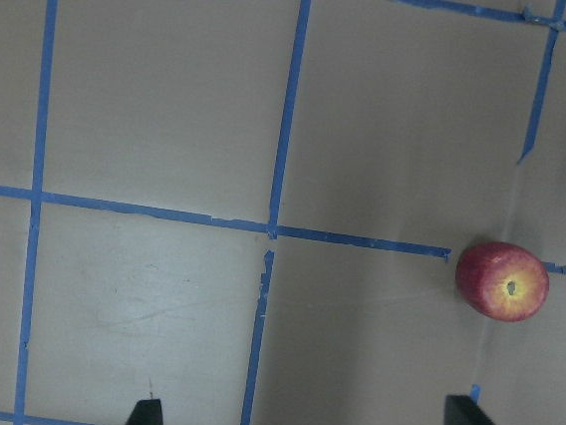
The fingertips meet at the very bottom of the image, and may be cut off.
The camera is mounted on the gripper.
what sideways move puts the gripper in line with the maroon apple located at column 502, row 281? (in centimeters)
20.0 centimeters right
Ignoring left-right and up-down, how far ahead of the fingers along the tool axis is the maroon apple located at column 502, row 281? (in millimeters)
258 millimeters
